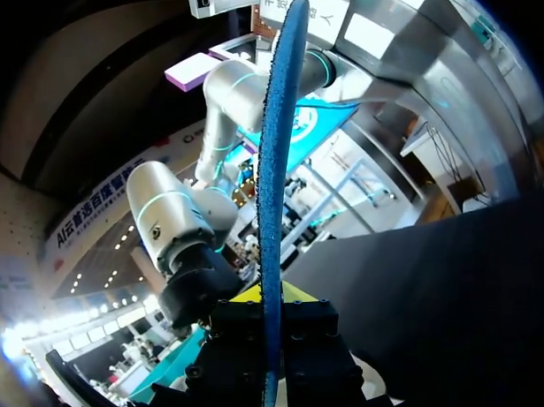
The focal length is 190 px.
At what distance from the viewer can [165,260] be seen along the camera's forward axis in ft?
0.640

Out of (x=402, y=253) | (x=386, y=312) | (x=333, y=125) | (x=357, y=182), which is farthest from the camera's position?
(x=357, y=182)

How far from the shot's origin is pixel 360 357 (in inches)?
6.44

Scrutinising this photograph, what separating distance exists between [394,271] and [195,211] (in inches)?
13.35

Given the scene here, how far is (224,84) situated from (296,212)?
10.054 ft

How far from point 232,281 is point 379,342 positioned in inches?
8.17

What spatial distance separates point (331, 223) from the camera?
4310mm

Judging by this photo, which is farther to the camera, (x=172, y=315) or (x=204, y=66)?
(x=204, y=66)

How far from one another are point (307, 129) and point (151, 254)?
5.214 feet

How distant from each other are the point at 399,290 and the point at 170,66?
5.156m

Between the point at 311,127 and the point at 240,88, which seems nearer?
the point at 240,88

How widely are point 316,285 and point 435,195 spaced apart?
1.687 m

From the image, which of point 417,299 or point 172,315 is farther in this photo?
point 417,299

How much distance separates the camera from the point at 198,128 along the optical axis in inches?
218.53

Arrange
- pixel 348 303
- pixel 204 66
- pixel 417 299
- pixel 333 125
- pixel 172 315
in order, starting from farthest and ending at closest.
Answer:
pixel 204 66, pixel 333 125, pixel 348 303, pixel 417 299, pixel 172 315

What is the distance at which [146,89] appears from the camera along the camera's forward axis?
322.5 cm

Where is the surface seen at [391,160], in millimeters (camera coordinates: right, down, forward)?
(1154, -433, 1518)

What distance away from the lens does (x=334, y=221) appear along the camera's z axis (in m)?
4.246

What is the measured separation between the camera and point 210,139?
0.466m

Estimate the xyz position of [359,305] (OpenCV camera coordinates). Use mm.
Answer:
(155, 181, 269)

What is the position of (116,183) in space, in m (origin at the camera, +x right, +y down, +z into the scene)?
(-5.238, -0.748, 4.663)

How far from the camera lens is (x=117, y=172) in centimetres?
473.1

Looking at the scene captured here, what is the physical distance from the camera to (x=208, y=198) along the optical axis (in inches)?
13.23
